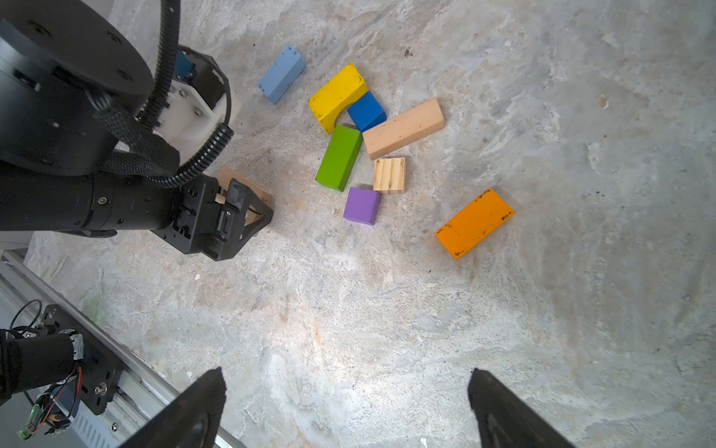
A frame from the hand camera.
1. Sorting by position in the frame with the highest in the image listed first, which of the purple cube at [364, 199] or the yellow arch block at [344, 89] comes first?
the yellow arch block
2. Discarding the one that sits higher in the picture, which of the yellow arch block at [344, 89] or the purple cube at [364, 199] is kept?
the purple cube
